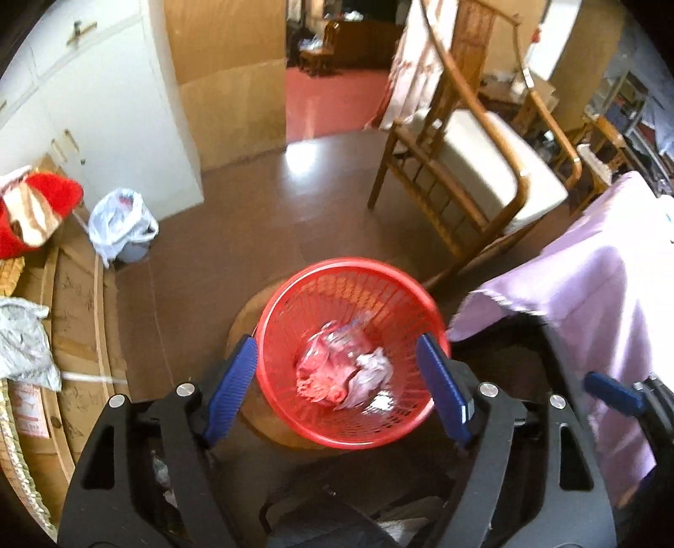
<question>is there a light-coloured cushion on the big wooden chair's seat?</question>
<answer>yes</answer>
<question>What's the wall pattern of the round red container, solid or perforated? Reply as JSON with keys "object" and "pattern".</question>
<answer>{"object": "round red container", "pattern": "perforated"}</answer>
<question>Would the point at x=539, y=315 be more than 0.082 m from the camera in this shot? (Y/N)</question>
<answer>Y</answer>
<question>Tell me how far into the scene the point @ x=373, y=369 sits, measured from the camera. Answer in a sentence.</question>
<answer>The point @ x=373, y=369 sits about 0.377 m away.</answer>
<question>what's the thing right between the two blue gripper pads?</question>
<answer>red plastic basket</answer>
